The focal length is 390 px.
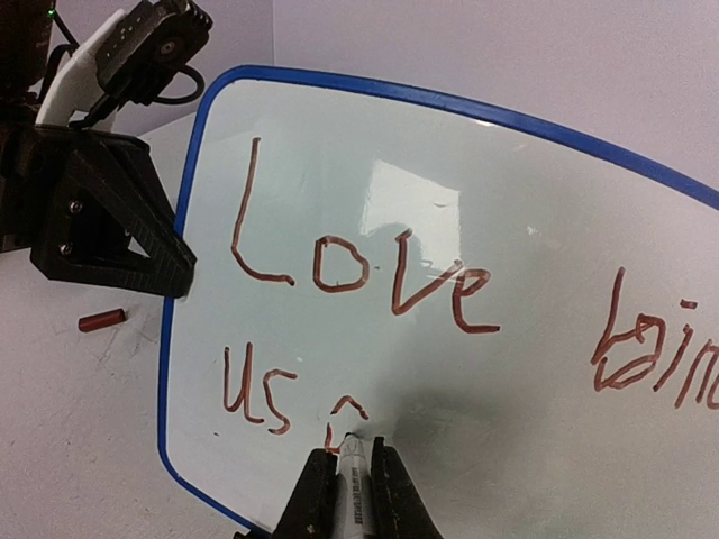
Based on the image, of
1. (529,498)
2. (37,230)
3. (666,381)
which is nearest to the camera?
(666,381)

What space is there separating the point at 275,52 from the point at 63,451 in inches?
30.56

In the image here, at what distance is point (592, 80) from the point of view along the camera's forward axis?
39.8 cm

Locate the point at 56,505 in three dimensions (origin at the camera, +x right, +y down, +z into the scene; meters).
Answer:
(-0.193, 0.155, 0.170)

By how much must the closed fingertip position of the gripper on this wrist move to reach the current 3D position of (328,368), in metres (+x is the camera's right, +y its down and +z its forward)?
(-0.010, -0.016, 0.041)

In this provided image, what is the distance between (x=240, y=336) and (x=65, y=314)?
0.823 feet

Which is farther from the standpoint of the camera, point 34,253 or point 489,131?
point 34,253

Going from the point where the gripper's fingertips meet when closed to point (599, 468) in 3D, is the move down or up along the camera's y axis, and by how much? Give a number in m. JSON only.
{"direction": "down", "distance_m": 0.019}

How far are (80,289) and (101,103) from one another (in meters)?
0.23

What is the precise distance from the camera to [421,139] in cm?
11.3

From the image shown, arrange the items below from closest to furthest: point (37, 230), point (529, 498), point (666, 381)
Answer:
point (666, 381)
point (529, 498)
point (37, 230)

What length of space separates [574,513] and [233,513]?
0.530 feet

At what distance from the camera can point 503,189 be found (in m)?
0.11

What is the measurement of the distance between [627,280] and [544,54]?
0.47 metres

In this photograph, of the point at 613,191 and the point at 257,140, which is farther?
the point at 257,140

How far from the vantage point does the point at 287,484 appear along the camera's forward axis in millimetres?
151

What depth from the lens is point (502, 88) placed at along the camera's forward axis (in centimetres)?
48.8

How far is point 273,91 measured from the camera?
12.8cm

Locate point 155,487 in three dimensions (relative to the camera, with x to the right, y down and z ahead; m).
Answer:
(-0.121, 0.135, 0.193)

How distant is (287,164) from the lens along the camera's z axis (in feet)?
0.42

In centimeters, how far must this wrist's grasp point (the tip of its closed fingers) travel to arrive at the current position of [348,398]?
4.1

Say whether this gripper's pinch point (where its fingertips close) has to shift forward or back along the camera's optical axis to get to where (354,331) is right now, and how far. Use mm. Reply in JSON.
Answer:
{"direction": "forward", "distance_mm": 36}

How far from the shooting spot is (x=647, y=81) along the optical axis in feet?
1.14

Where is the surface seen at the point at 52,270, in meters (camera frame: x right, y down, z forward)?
(-0.139, 0.000, 0.143)

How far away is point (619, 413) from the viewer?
0.332 feet

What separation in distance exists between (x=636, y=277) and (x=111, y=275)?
0.655 ft
